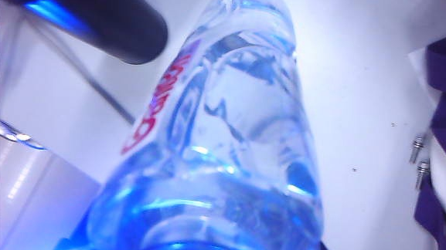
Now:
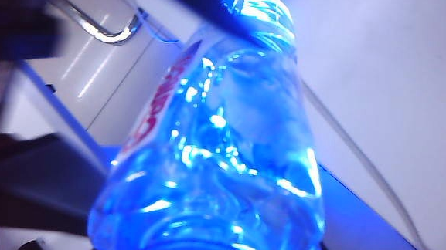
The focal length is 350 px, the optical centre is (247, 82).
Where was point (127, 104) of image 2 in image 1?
[49, 206]
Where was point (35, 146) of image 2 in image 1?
moved
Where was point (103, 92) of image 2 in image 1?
[20, 199]
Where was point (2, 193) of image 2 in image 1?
out of view
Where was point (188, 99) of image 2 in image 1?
moved
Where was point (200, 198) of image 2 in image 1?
moved
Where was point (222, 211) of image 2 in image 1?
moved
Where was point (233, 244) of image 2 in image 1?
moved
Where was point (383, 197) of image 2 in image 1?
out of view
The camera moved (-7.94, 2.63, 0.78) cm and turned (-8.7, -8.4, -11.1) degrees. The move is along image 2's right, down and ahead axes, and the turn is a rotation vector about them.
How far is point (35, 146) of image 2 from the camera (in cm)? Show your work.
Same point in image 1: it moved, so can't triangulate
Estimated depth ≈ 15.0 cm
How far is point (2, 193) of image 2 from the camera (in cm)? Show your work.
Same point in image 1: out of view, so can't triangulate
Estimated depth ≈ 12.4 cm
